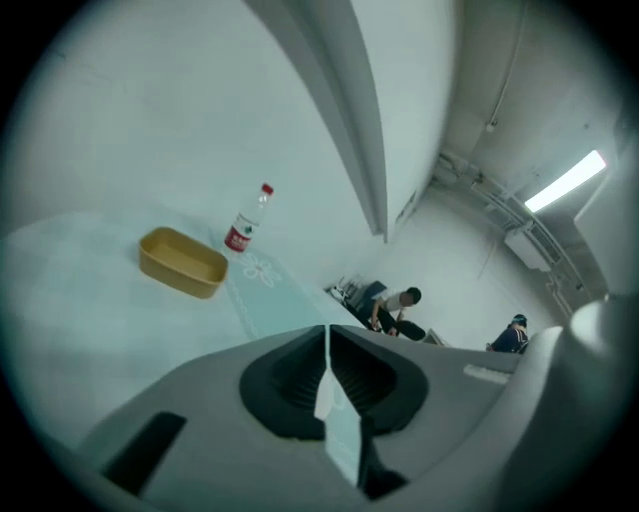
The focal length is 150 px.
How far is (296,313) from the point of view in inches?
16.21

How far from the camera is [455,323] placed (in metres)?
2.238

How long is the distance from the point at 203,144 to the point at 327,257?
1301mm

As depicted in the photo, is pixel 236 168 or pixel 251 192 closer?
pixel 236 168

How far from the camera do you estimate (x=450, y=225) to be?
8.214 feet

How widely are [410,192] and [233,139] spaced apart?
2171mm

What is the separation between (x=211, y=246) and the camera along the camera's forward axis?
388 mm

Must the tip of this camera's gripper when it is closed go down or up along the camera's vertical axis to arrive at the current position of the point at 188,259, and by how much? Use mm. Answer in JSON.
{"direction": "up", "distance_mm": 43}

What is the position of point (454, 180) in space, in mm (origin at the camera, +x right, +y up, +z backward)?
(2483, 1394, -2100)

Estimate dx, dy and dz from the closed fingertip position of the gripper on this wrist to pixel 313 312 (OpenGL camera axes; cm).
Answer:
(-3.6, -13.6, -36.8)

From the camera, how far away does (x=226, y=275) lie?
0.278m

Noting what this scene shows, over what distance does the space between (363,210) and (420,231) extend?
2030mm

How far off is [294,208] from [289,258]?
37.5 centimetres

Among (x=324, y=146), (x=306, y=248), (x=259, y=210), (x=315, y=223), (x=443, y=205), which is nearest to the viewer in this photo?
(x=259, y=210)

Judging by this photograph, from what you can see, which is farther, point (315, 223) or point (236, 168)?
point (315, 223)

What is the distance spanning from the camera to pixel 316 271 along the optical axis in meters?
1.501

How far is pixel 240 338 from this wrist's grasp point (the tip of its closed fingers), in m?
0.219

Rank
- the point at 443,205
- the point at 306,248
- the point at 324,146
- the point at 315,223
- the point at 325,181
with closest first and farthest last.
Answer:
1. the point at 324,146
2. the point at 325,181
3. the point at 315,223
4. the point at 306,248
5. the point at 443,205

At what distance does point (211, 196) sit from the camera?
1.378 ft

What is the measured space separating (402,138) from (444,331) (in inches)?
130.95

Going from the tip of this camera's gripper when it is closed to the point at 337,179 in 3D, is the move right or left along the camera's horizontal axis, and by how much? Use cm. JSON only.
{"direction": "right", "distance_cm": 9.1}

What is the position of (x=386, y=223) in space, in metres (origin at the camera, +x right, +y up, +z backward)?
(0.823, 0.399, -1.796)

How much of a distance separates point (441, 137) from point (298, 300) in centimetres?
261.9

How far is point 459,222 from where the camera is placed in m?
2.434

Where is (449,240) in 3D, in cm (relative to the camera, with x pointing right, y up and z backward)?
(256.8, 29.4, -248.9)

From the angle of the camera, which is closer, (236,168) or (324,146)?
(236,168)

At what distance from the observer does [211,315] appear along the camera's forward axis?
0.743ft
